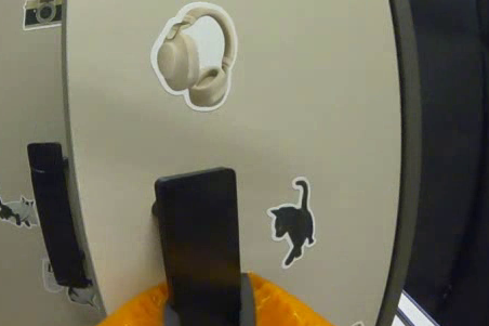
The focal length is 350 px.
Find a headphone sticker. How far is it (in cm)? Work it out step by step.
Position in the image: (193, 81)
Opposite edges: (151, 47), (233, 62)
Apparent size = sqrt((233 - 151)^2 + (62 - 47)^2) = 83 px
Actual size: about 3.3 cm
Depth = focal length * actual size / apparent size = 350 * 3.3 / 83 = 13.9 cm
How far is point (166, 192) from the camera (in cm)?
11.3
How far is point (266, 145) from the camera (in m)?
0.143
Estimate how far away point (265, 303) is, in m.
0.114
